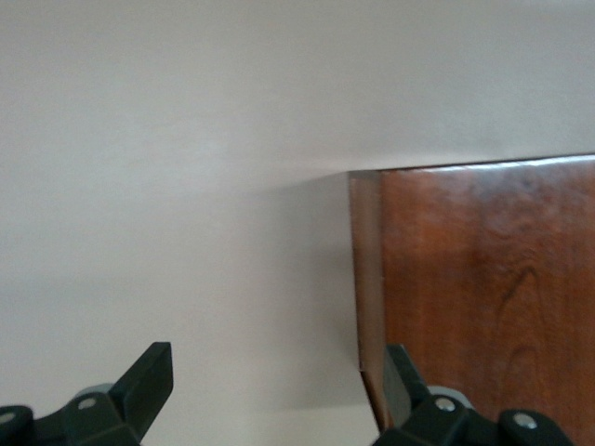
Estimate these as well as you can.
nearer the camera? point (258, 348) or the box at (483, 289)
It looks like the box at (483, 289) is nearer.
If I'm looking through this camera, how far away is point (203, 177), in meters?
Close to 0.574 meters.
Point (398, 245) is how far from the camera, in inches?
Around 14.8 inches.
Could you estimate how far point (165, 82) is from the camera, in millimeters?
The camera is 554 millimeters from point (165, 82).
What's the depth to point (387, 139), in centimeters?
It's 56.8 centimeters away.
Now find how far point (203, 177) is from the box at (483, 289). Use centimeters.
About 42.5 centimeters, straight-line.
